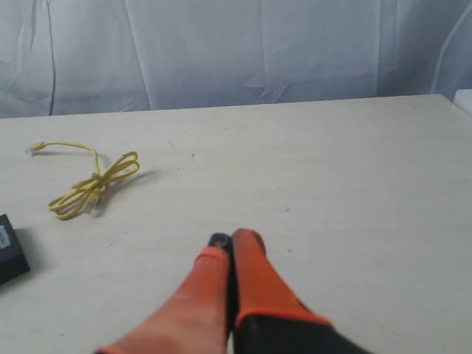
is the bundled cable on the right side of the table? no, it's on the left
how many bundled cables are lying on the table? just one
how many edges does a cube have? 12 edges
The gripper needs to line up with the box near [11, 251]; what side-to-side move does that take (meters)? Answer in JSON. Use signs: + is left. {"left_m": 0.215}
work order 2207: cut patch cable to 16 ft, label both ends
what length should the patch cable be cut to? 16 ft
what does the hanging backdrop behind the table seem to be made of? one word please fabric
